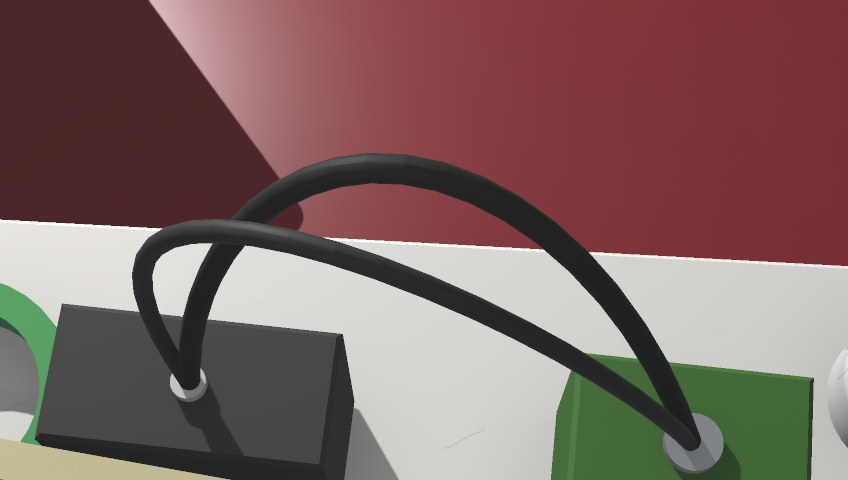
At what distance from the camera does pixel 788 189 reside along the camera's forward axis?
4.764 ft

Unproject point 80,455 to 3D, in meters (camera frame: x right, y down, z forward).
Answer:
(-0.097, 0.061, 0.432)

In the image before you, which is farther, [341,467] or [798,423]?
[341,467]

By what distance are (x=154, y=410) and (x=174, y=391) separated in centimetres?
1.1

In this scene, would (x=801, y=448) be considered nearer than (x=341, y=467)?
Yes

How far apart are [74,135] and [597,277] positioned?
111.2 centimetres

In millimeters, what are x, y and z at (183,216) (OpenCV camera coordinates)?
(-226, -22, 1442)

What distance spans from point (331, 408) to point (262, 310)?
0.431 feet

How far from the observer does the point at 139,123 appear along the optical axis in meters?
1.475

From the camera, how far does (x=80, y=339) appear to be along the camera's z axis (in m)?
0.561

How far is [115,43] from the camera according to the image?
1.504 metres

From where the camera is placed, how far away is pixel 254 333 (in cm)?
56.2

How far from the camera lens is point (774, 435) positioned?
0.557m

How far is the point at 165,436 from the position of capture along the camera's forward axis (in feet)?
1.801

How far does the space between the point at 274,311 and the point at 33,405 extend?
0.364 ft

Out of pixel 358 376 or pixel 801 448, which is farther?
pixel 358 376

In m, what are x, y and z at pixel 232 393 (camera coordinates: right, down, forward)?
(-0.069, 0.056, 0.554)

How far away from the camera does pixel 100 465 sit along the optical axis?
1.414ft

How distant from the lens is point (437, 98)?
148.4cm

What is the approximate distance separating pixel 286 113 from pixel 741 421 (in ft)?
3.186

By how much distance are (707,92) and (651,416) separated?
105.5 centimetres
